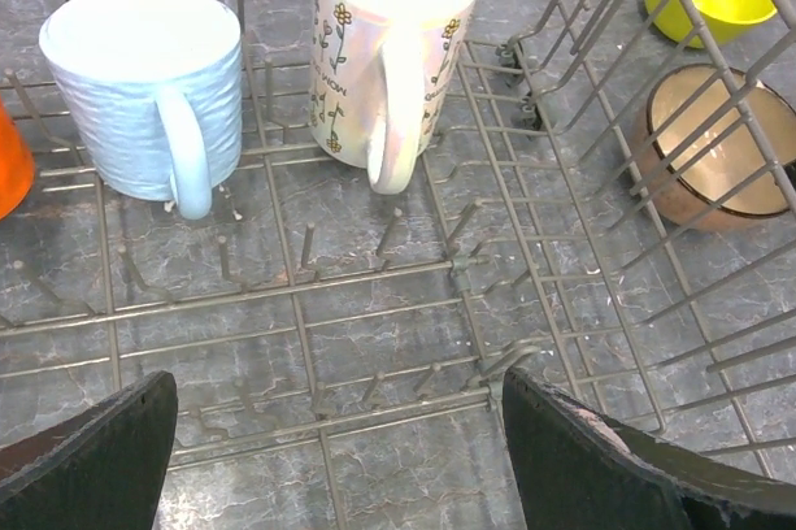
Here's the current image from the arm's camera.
If the image were rotated 180 degrees in its own plane, which side of the white patterned mug at x=387, y=42 would the light-blue mug at x=143, y=55 be on, left or right?
right
If the image is cropped to the columns between its right edge and the light-blue mug at x=143, y=55's center, is the white patterned mug at x=387, y=42's center inside the crop?
yes
From the camera's own point of view, is the tan bowl at x=731, y=161 toward its left or right?
right
